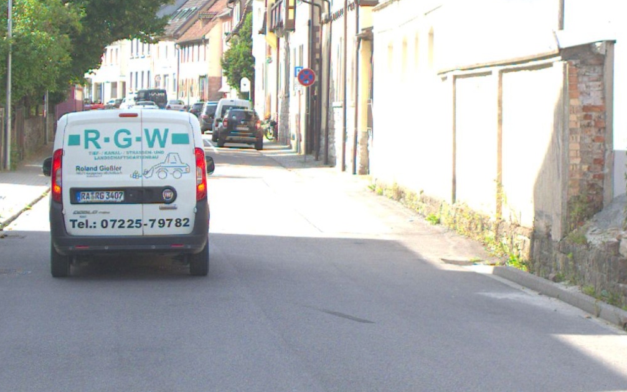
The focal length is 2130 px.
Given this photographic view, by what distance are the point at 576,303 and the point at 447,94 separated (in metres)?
15.3

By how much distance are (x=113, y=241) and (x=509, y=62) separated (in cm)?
826

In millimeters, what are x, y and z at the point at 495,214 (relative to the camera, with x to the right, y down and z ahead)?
(2540, 261, 30020)

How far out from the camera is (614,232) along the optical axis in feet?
74.6

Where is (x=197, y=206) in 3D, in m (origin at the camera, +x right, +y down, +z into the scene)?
(-1.24, 0.11, 22.62)

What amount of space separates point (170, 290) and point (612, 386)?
26.2 ft

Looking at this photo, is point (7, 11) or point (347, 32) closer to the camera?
point (7, 11)

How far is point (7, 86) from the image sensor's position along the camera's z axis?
183 ft

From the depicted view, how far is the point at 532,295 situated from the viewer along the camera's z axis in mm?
22564

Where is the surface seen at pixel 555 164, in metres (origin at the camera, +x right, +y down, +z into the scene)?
(2.89, -0.37, 25.65)

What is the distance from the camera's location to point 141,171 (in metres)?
22.6

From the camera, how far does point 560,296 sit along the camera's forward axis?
22778mm

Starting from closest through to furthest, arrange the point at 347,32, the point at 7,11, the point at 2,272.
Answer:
the point at 2,272 < the point at 7,11 < the point at 347,32

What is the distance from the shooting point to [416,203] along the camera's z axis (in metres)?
40.1

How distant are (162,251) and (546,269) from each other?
17.1 feet

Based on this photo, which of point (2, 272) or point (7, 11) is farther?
point (7, 11)

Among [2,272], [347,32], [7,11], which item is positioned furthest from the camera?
[347,32]

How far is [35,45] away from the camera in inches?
2157

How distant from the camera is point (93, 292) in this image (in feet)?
71.6

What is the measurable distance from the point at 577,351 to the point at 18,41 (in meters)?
37.8

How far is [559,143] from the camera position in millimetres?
25259

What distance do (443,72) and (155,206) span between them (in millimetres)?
15234
